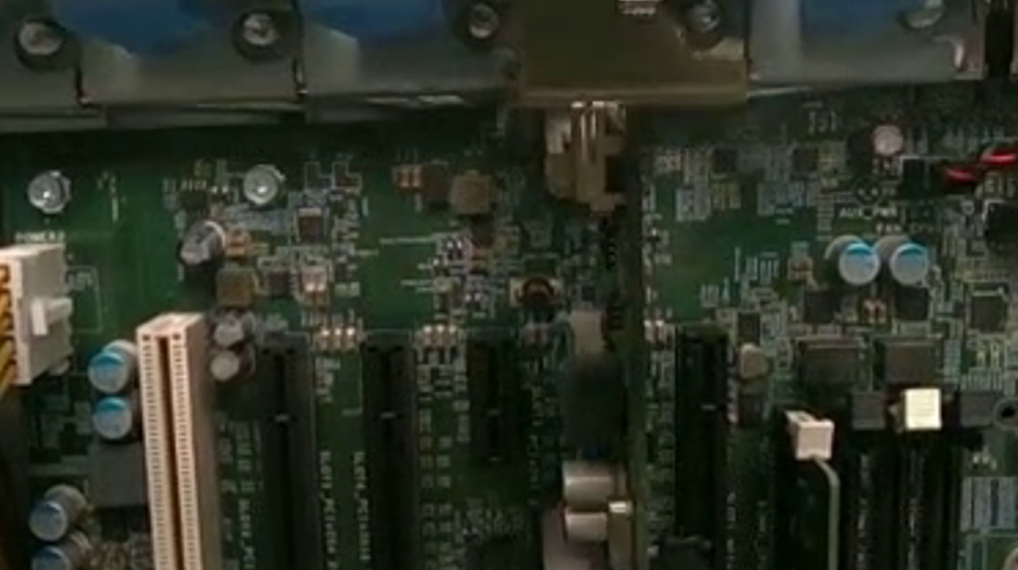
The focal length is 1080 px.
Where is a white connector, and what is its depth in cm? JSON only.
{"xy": [37, 269], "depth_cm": 19.8}
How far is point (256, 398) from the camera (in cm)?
21.2
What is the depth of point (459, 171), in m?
0.210
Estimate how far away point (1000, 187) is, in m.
0.210
